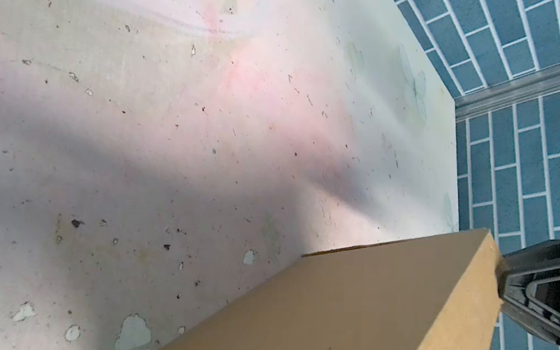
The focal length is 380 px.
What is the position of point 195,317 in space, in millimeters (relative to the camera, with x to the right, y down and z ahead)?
(-54, 84, 222)

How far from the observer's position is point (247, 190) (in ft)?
0.928

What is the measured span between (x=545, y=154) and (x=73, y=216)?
2.651ft

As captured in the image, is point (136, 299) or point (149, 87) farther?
point (149, 87)

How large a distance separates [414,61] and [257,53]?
0.397 meters

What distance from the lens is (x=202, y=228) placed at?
242 millimetres

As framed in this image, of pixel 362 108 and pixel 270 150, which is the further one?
pixel 362 108

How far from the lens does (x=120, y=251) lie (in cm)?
19.5

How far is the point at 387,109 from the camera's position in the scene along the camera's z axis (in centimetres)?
52.6

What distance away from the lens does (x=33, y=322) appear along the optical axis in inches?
6.10

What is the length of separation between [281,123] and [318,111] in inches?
2.65

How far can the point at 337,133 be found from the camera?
409mm

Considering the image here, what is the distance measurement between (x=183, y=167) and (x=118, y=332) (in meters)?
0.102

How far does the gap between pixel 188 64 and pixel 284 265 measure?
0.155 meters

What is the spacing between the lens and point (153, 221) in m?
0.214

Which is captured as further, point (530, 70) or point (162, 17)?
point (530, 70)

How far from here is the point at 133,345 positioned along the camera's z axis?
0.187 m

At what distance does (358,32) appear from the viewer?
0.493m

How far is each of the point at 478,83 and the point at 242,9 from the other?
64.3 centimetres

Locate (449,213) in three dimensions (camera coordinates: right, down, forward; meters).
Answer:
(0.296, 0.071, 0.680)

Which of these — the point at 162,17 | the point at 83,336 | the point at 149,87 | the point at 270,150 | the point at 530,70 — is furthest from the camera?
the point at 530,70

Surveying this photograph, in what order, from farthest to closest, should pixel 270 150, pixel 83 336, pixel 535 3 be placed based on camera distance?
pixel 535 3 > pixel 270 150 > pixel 83 336

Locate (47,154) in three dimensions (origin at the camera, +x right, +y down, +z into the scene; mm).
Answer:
(-112, -9, 179)
